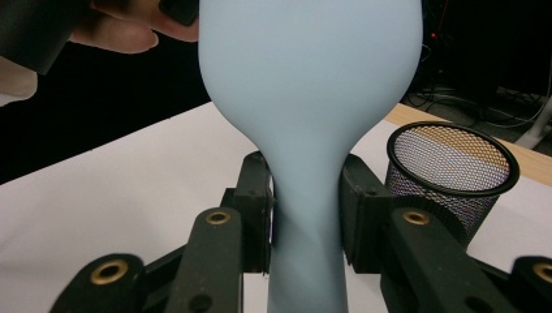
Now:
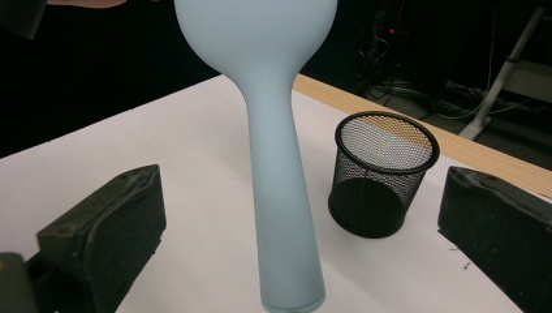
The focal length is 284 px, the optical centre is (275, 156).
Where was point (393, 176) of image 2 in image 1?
[461, 199]
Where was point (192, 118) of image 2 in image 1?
[229, 127]
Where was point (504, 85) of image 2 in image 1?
out of view
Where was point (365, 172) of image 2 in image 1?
[424, 192]
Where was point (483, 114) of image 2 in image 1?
[542, 122]
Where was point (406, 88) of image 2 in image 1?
[449, 94]
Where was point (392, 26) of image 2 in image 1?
[434, 30]
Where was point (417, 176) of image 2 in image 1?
[489, 200]
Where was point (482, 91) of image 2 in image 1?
[540, 97]
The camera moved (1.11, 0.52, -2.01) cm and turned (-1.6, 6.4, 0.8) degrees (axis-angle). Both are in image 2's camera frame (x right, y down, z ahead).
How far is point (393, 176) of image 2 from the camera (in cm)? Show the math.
Match in image 1: (461, 199)
Lens distortion: small
Corrected for the turn = (461, 199) rotated by (1.6, -6.4, -0.8) degrees = (419, 186)
Disparity in x = 419 - 393 = 26 px
Pixels from centre = 419 - 275 = 144 px
Depth = (focal length * move right - pixels from centre * move ahead) / disparity = (284 * 1.11 - 144 * (-2.01)) / 26 = (315.24 - (-289.44)) / 26 = 604.68 / 26 = 23.3 cm
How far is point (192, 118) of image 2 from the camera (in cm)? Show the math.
Match in image 1: (229, 127)
Lens distortion: small
Corrected for the turn = (229, 127) rotated by (1.6, -6.4, -0.8) degrees = (195, 119)
Disparity in x = 195 - 192 = 3 px, too small to triangulate
Depth ≈ 46.0 cm
